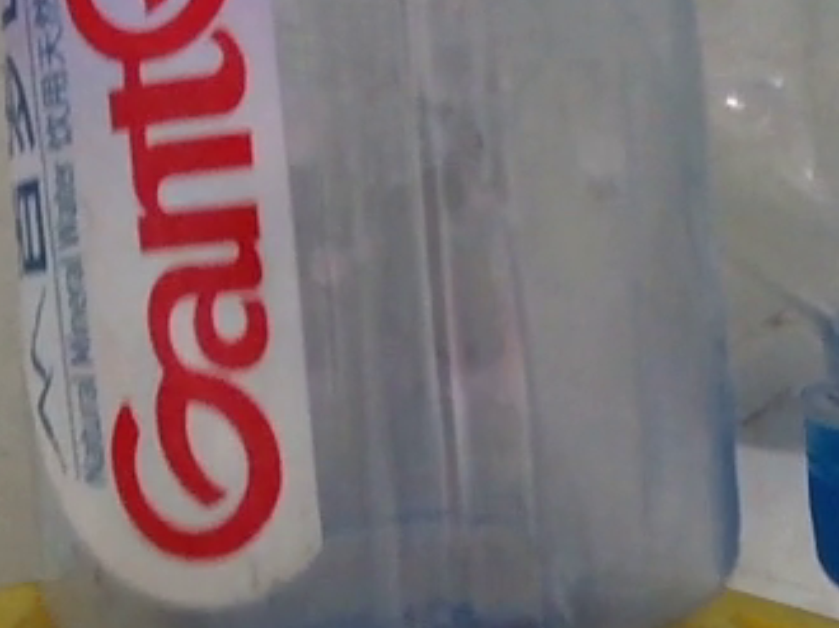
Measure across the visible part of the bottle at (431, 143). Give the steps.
Real size ~ 4.7 cm
Opposite edges: (16, 176), (703, 123)
Size in the image = sqrt((703 - 16)**2 + (176 - 123)**2) = 689 px
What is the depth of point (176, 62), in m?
0.057
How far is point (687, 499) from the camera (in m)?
0.068
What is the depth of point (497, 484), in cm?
6.1
